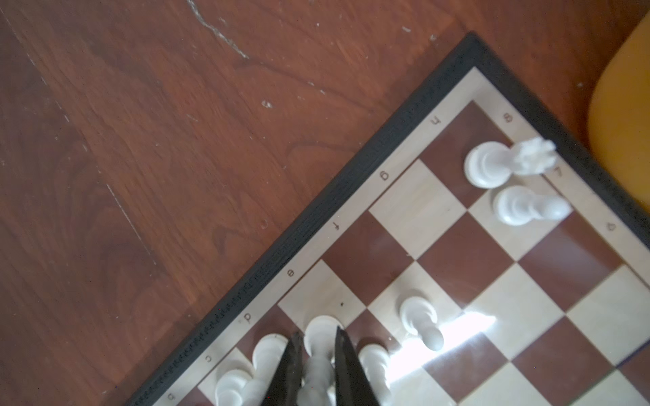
Q: In gripper-forward terms, how far away is the brown-and-cream chessboard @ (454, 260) from the tips in metres? Reply in plain English.
A: About 0.025 m along the axis.
Q: Sideways, where's the brown-and-cream chessboard compared to the fingertips in metres? Reply in plain English.
A: My estimate is 0.065 m right.
Q: How far left or right, up or down, and forward or back must the fingertips move to reach the small white plastic chessman in metres? Reply in plain English.
A: The small white plastic chessman is 0.001 m right, 0.009 m down and 0.005 m forward.
